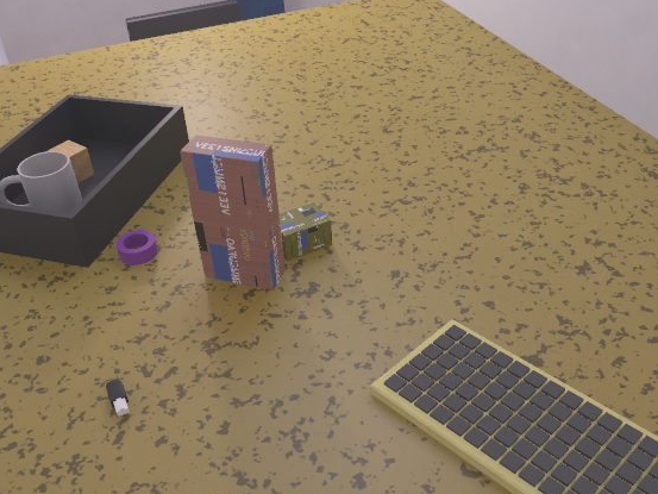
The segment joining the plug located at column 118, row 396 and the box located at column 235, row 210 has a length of twenty-three centimetres.
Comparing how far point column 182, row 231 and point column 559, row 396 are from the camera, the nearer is point column 559, row 396.
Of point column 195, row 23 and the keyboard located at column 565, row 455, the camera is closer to the keyboard located at column 565, row 455.
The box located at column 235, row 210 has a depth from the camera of seventy-eight centimetres.
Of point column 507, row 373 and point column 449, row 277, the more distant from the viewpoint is point column 449, row 277.
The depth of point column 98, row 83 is one hundred thirty-three centimetres.
